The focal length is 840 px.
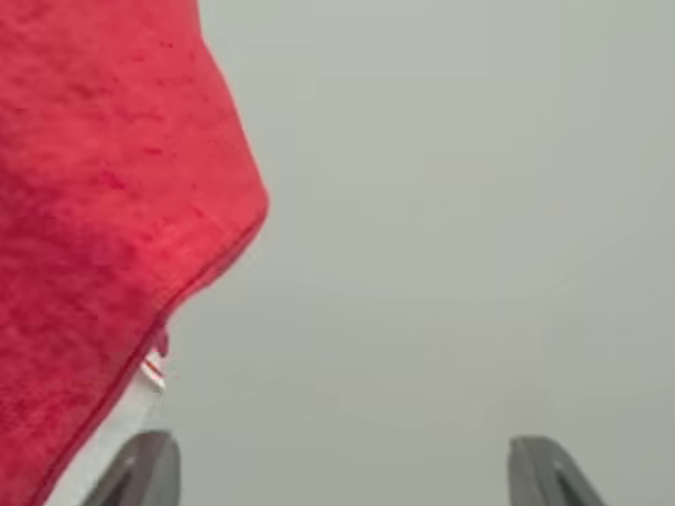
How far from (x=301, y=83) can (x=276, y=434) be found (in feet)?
1.01

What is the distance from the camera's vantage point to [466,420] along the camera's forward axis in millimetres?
693

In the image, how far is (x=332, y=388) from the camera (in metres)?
0.72

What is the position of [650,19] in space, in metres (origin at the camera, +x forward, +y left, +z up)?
(0.579, -0.205, 0.150)

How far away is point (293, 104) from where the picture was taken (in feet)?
2.15

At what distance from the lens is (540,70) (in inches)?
23.80

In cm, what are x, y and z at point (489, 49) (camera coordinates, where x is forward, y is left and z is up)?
(60.9, -10.6, 13.8)

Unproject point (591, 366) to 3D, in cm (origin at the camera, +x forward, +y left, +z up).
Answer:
(65.2, -20.0, -9.0)

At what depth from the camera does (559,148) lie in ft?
2.02

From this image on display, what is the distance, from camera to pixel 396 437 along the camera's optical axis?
0.72 meters

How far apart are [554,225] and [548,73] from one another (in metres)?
0.11

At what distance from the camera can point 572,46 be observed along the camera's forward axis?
595mm

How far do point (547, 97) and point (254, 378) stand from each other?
33.6cm

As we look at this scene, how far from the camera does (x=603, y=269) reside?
629 millimetres

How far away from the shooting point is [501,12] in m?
0.60
